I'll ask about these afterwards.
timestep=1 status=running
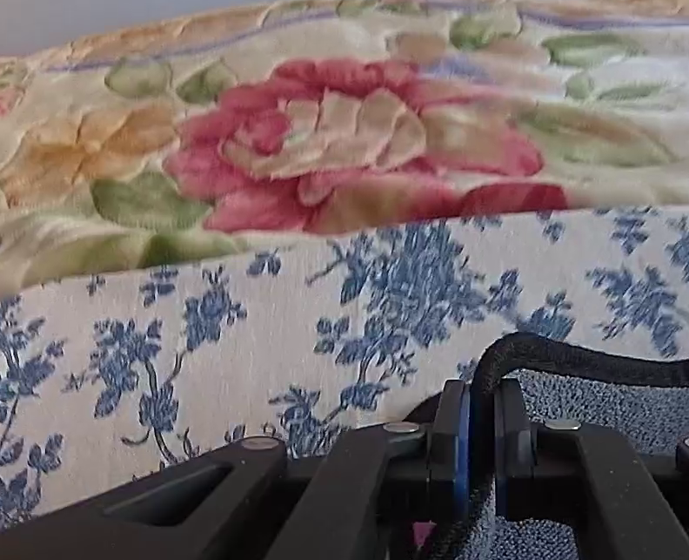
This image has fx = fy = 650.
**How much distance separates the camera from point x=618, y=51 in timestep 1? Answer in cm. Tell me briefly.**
54.7 centimeters, roughly.

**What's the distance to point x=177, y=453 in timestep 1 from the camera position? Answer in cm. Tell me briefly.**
It's about 22.6 centimeters away.

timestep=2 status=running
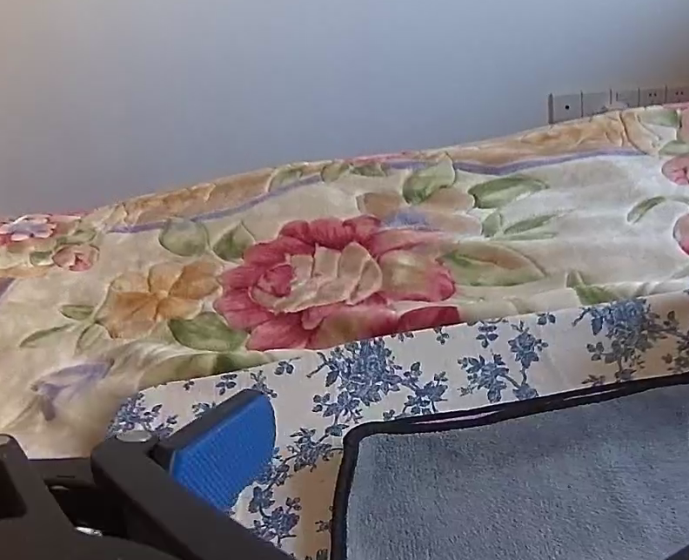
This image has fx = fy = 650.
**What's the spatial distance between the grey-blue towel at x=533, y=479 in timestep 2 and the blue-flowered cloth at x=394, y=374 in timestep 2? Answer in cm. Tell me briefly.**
roughly 16.9 centimeters

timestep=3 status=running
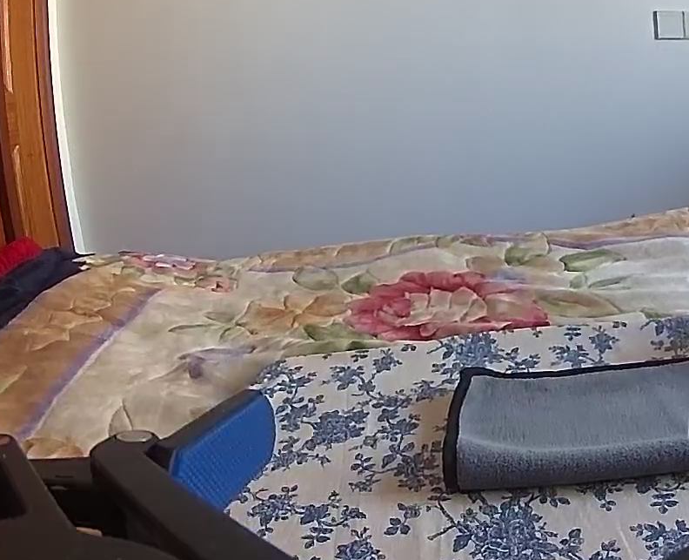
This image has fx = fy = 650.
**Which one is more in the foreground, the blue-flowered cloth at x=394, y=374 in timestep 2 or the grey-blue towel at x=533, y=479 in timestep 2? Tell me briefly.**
It looks like the grey-blue towel is nearer.

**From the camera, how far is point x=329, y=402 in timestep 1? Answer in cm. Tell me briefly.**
Around 23.9 centimeters.

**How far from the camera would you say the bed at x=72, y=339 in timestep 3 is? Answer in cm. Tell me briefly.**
Roughly 78.2 centimeters.

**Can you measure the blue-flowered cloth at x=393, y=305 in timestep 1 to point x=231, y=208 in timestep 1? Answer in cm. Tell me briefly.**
About 15.6 centimeters.

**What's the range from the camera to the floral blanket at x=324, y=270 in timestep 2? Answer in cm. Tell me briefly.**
Its depth is about 74.5 centimeters.

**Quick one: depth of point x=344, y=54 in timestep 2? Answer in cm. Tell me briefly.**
Close to 160.2 centimeters.

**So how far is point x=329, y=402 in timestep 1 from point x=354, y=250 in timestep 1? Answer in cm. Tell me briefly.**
My estimate is 9.4 centimeters.

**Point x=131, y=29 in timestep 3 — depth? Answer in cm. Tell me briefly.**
It's about 186.4 centimeters away.

